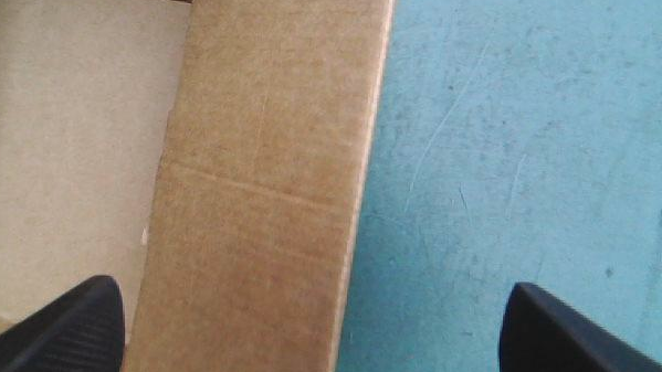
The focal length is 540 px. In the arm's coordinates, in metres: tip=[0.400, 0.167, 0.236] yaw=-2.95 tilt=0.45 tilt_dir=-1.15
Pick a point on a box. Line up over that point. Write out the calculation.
Box: at (76, 70)
Where the gripper would land: (340, 262)
Error right in the image ~ -0.142 m
Error up in the image ~ 0.098 m
Image right, in the arm's axes = (cos(yaw), sin(yaw)) = (cos(-2.95), sin(-2.95)) = (-0.982, -0.190)
Image up, in the arm's axes = (-sin(yaw), cos(yaw)) = (0.190, -0.982)
Move = error right * image right + error up * image up = -0.142 * (-0.982, -0.190) + 0.098 * (0.190, -0.982) = (0.158, -0.069) m
Goal = tip + move = (0.400, 0.167) + (0.158, -0.069) = (0.558, 0.098) m
Distance to move = sqrt(0.158**2 + (-0.069)**2) = 0.172 m
Already lined up (within 0.02 m)? 0.172 >= 0.02, so no
